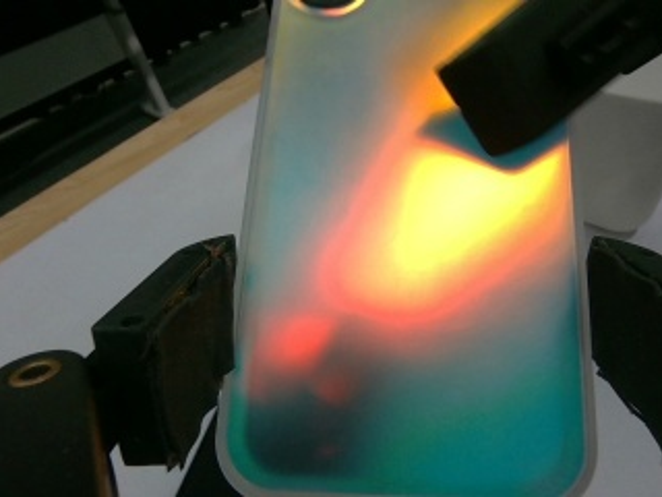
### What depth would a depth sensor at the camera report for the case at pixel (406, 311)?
8.2cm

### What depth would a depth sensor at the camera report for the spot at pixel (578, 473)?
7.4cm

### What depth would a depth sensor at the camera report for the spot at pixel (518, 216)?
8.3cm

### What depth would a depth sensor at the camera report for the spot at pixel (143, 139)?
48.1cm

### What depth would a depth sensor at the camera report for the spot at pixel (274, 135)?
9.5cm

